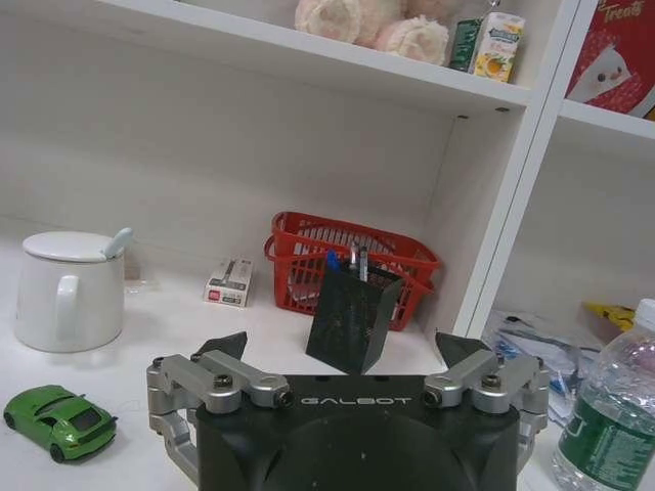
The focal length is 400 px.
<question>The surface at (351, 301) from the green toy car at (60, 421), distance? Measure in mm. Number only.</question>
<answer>264</answer>
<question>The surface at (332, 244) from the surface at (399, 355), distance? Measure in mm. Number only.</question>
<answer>163</answer>
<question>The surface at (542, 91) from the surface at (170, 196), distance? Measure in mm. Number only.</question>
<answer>550</answer>
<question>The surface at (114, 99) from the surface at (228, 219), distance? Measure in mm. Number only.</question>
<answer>256</answer>
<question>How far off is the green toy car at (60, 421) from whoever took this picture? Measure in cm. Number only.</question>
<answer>25.7</answer>
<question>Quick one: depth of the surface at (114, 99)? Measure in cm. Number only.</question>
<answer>62.6</answer>
